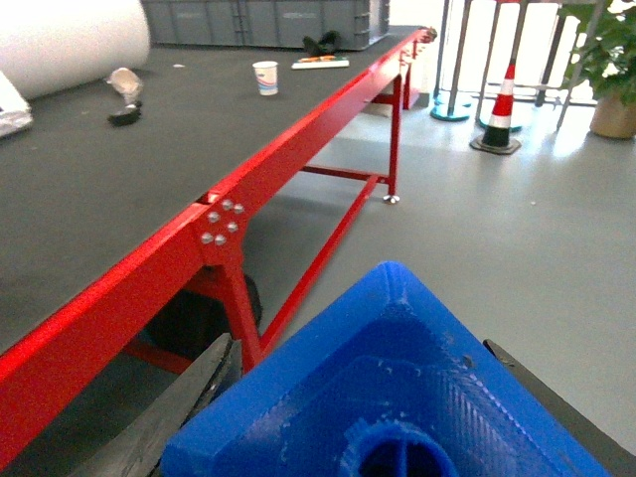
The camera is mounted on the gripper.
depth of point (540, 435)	6.0 cm
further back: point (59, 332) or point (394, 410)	Point (59, 332)
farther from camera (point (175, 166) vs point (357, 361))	Point (175, 166)
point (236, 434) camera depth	6.1 cm
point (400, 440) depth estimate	5.8 cm
